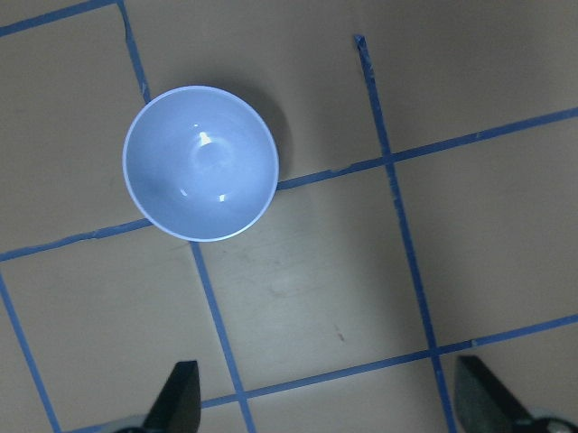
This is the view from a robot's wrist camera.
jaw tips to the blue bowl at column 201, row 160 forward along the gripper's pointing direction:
12.4 inches
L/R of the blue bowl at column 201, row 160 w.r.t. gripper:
Left
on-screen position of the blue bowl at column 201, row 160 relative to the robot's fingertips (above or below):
Above
